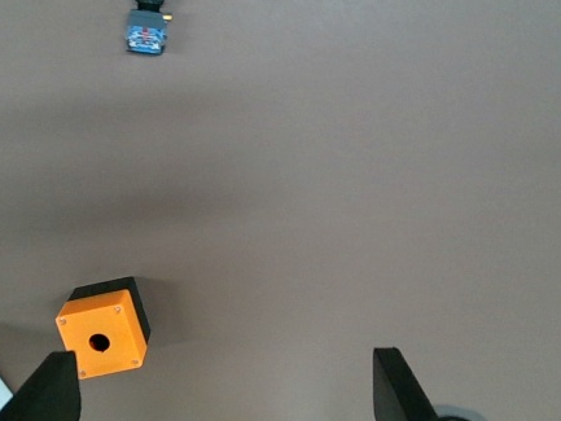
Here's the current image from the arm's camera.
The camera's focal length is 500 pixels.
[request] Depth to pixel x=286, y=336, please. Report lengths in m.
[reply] I'd say 0.616 metres.
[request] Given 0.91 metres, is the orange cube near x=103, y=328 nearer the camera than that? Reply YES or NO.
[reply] YES
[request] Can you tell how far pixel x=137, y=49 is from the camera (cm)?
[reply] Approximately 46.8 centimetres.
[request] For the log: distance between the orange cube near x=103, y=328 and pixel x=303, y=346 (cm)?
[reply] It's about 23.9 centimetres.
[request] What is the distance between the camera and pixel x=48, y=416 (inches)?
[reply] It's roughly 5.1 inches from the lens.
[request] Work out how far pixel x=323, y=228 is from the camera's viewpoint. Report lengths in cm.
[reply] Depth: 57.3 centimetres.
